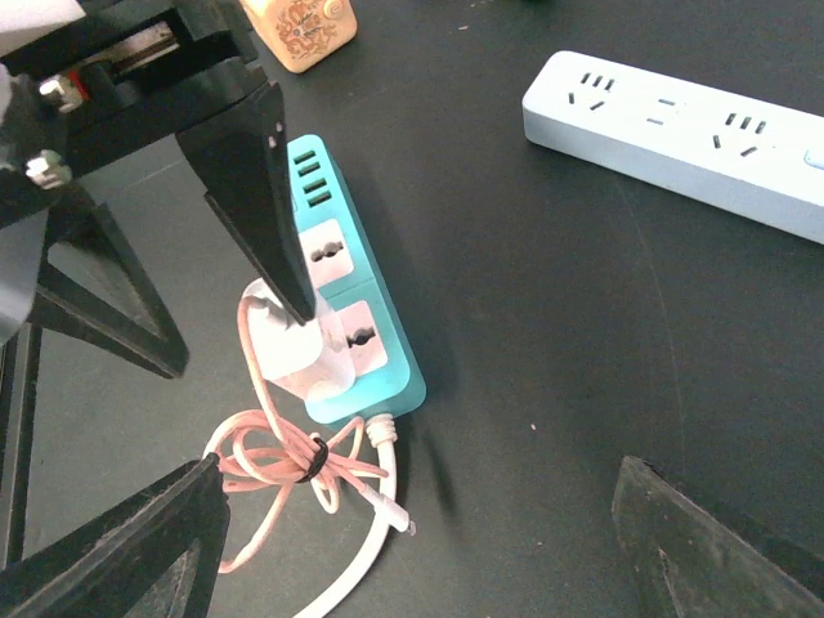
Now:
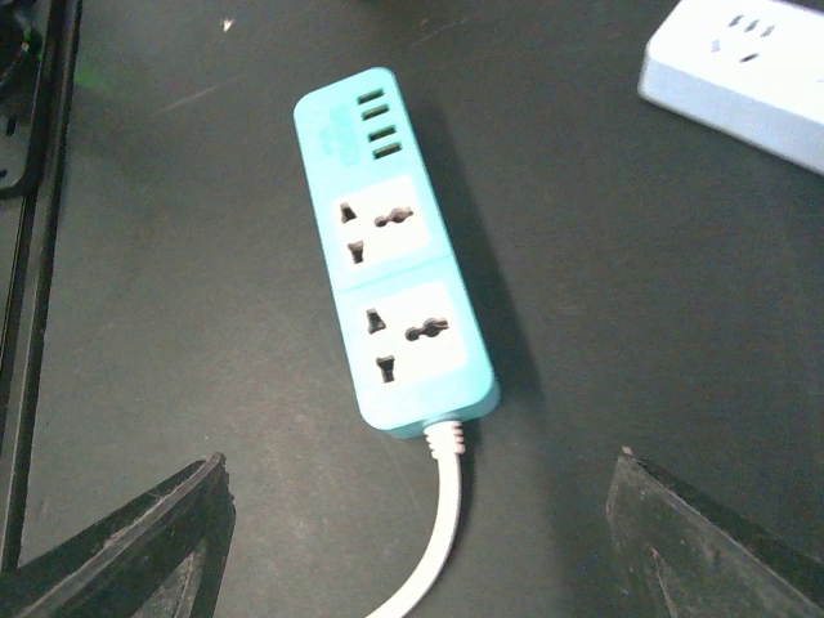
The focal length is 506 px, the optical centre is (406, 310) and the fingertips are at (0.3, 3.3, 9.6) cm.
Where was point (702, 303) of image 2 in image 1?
[585, 304]
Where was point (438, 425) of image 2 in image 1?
[374, 418]
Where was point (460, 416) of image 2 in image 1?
[390, 409]
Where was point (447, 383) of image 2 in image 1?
[374, 380]
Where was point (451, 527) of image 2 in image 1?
[389, 507]
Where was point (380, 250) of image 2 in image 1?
[317, 279]
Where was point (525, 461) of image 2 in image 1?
[453, 446]
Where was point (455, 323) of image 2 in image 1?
[377, 332]
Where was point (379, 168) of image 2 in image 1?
[313, 214]
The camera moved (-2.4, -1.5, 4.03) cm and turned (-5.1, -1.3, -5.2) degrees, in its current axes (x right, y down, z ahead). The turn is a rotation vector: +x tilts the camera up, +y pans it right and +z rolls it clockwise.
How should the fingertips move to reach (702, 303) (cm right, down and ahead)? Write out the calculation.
Same point in image 1: (585, 304)
Lens distortion: small
Corrected for the turn = (585, 304) rotated by (5.1, 1.3, 5.2) degrees = (601, 276)
Shift in x = 601 - 702 = -101 px
Pixels from centre = 601 - 406 = 195 px
Depth = (focal length × move right - pixels from centre × move ahead) / shift = (506 × (-2.4) - 195 × 4.03) / (-101) = (-1214.4 - 785.85) / (-101) = -2000.25 / (-101) = 19.8 cm
Right of the camera = (x - centre x) × depth / focal length = (702 - 406) × 19.8 / 506 = 11.6 cm
Down from the camera = (y - centre y) × depth / focal length = (303 - 310) × 19.8 / 506 = -0.3 cm
Offset = (right, down, depth) - fingertips = (11.6, -0.3, 19.8) - (0.3, 3.3, 9.6) = (11.3, -3.6, 10.2) cm
Between the fingers? no
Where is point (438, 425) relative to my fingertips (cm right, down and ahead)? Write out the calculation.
Same point in image 1: (374, 418)
Lens distortion: small
Corrected for the turn = (374, 418) rotated by (5.1, 1.3, 5.2) degrees = (378, 369)
Shift in x = 378 - 438 = -60 px
Pixels from centre = 378 - 406 = -28 px
Depth = (focal length × move right - pixels from centre × move ahead) / shift = (506 × (-2.4) - (-28) × 4.03) / (-60) = (-1214.4 - (-112.84)) / (-60) = -1101.56 / (-60) = 18.4 cm
Right of the camera = (x - centre x) × depth / focal length = (438 - 406) × 18.4 / 506 = 1.2 cm
Down from the camera = (y - centre y) × depth / focal length = (425 - 310) × 18.4 / 506 = 4.2 cm
Offset = (right, down, depth) - fingertips = (1.2, 4.2, 18.4) - (0.3, 3.3, 9.6) = (0.9, 0.9, 8.8) cm
Between the fingers? no
